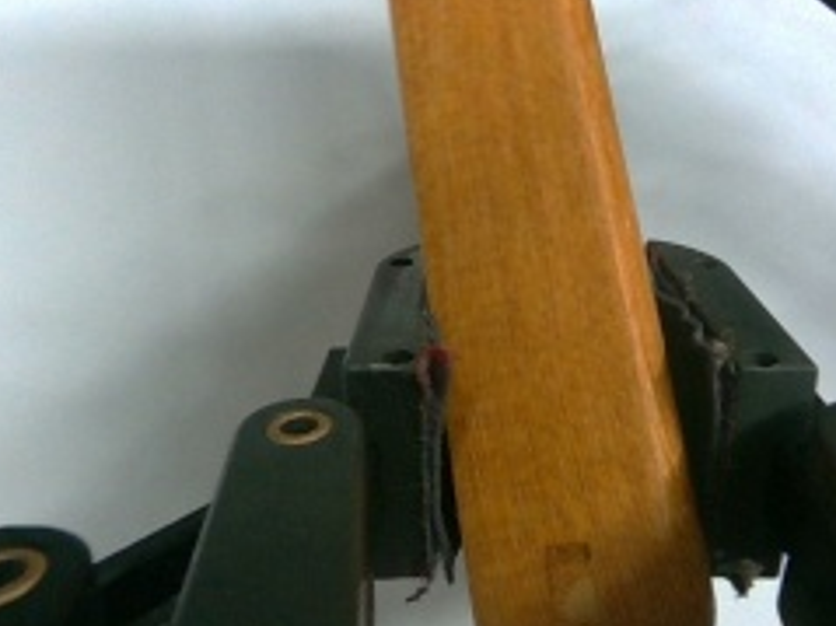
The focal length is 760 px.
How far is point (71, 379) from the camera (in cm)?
15.6
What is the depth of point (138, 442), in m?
0.15
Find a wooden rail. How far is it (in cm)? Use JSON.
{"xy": [522, 180], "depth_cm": 8.5}
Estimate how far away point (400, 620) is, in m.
0.15
